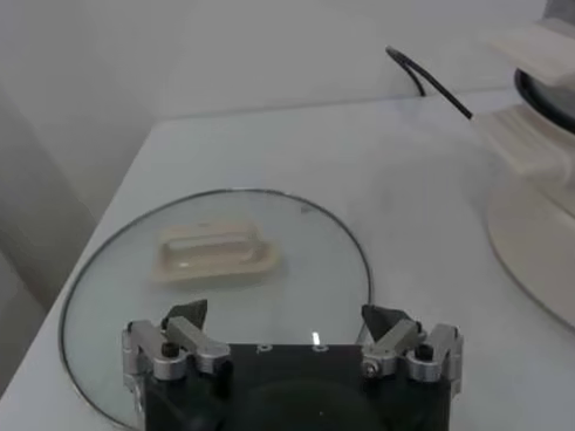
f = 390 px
depth of the point at (505, 214)
(Unit: cm) Roughly is fine. Roughly 34 centimetres
depth of the point at (324, 319)
(Unit: cm) Roughly is fine. Roughly 33 centimetres
depth of the point at (248, 16)
(Unit: cm) Roughly is fine. Roughly 56 centimetres
depth of the point at (40, 31)
(Unit: cm) Roughly is fine. Roughly 55 centimetres
depth of the point at (207, 219)
(Unit: cm) Roughly is fine. Roughly 44 centimetres
depth of the point at (387, 287)
(Unit: cm) Roughly is fine. Roughly 36 centimetres
What distance is the point at (348, 82) from the camera at? (Unit: cm) Roughly is fine. Roughly 63 centimetres
